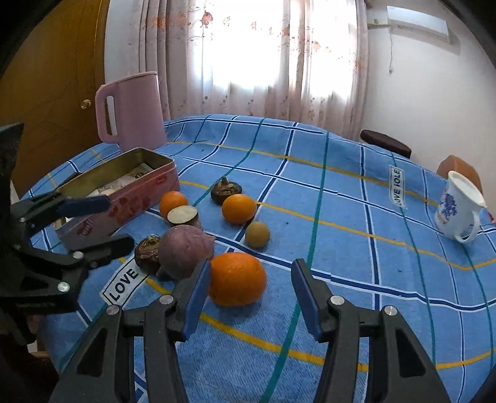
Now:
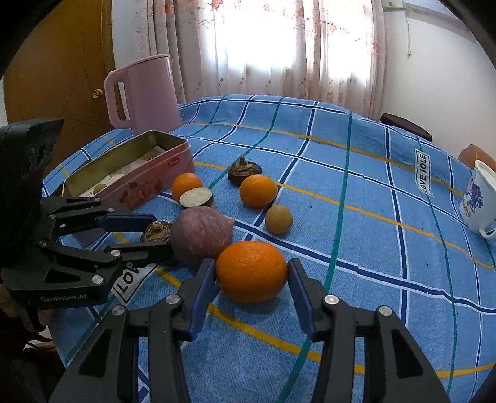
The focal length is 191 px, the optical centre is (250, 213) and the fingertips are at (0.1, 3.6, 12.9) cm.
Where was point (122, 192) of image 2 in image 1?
[113, 207]
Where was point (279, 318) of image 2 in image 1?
[260, 321]
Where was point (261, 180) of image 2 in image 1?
[242, 199]
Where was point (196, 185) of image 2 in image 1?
[182, 203]
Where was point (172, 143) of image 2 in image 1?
[159, 161]
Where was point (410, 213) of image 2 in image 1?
[382, 225]
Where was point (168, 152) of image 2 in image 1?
[156, 170]
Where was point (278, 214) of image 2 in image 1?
[257, 230]
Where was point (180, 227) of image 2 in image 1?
[168, 243]
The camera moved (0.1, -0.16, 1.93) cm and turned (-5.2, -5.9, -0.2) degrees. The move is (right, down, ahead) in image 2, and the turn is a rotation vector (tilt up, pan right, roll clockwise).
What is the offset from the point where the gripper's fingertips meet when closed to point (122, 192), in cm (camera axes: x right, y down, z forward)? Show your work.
In image 1: (113, 207)
Lens distortion: too large to triangulate
Depth: about 18.7 cm
Right of the camera: about -15.0 cm
Down from the camera: about -2.5 cm
Offset = (right, down, depth) - fingertips = (-15.0, -2.5, 18.7) - (0.1, 3.6, 12.9) = (-15.1, -6.1, 5.8) cm
Is that point where the fingertips would close? no
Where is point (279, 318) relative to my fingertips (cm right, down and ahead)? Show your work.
In image 1: (260, 321)
Lens distortion: noticeable, but triangulation still works here
Corrected for the turn = (260, 321) rotated by (5.2, 5.9, 0.2) degrees = (279, 300)
Disparity in y = 300 - 318 = -18 px
Pixels from centre = 300 - 213 = 87 px
Depth = (focal length * move down - pixels from centre * move ahead) / disparity = (191 * (-0.16) - 87 * 1.93) / (-18) = (-30.56 - 167.91) / (-18) = -198.47 / (-18) = 11.0 cm
Right of the camera: about 1.9 cm
Down from the camera: about 6.8 cm
Offset = (right, down, depth) - fingertips = (1.9, 6.8, 11.0) - (0.1, 3.6, 12.9) = (1.8, 3.2, -1.9) cm
Is that point where the fingertips would close? no
